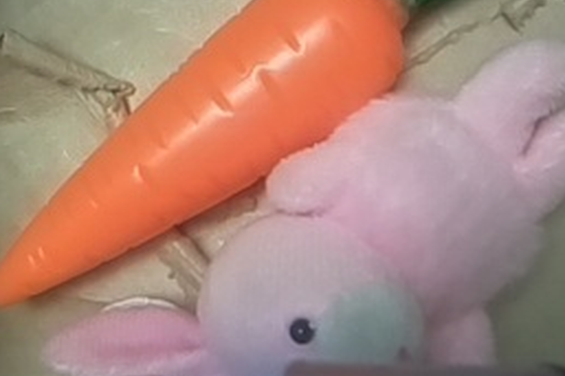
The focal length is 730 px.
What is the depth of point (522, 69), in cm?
14.3
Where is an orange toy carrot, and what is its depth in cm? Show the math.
Pixel: (311, 51)
Edges: (213, 35), (301, 148)
Size in pixels = sqrt((301 - 213)**2 + (148 - 35)**2) = 143 px
Physical size ~ 3.1 cm
Distance from the camera = focal length * physical size / size in pixels = 730 * 3.1 / 143 = 15.8 cm
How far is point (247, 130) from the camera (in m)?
0.15
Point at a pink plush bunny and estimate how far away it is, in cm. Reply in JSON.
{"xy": [403, 223], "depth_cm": 13.6}
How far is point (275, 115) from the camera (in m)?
0.15
